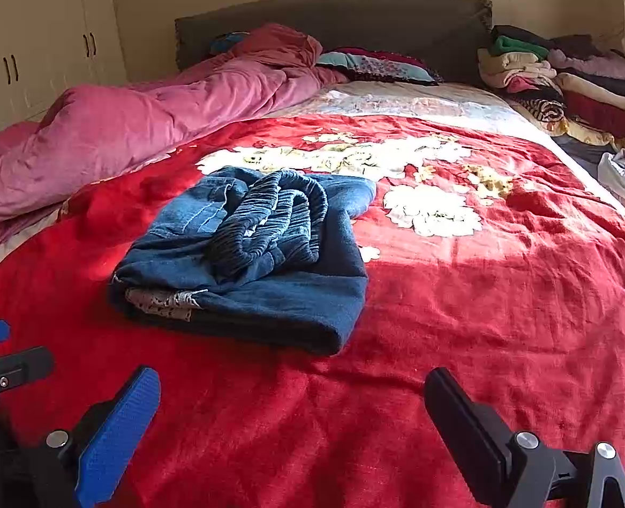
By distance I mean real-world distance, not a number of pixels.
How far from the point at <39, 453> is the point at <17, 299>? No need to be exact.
Roughly 13 inches.

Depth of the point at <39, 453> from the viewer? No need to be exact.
Roughly 2 inches.

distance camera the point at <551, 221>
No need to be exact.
Roughly 11 inches.

